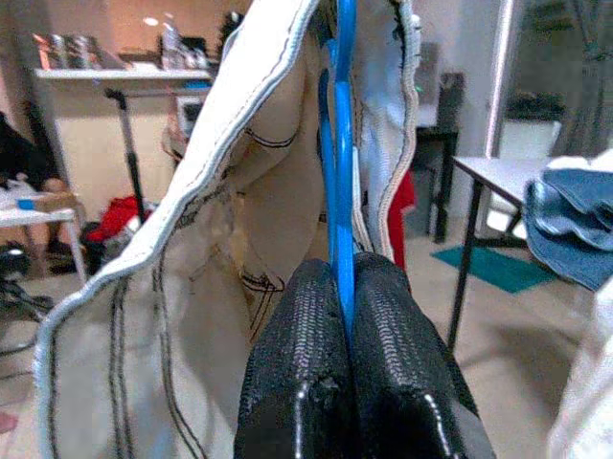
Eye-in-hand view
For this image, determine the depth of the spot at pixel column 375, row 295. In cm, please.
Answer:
7.2 centimetres
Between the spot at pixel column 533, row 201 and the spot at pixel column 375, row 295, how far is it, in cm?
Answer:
60.5 centimetres
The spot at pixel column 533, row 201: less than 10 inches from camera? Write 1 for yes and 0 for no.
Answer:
0
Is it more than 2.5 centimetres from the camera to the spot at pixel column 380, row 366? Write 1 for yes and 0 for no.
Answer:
1
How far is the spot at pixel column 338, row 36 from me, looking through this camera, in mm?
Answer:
91 millimetres
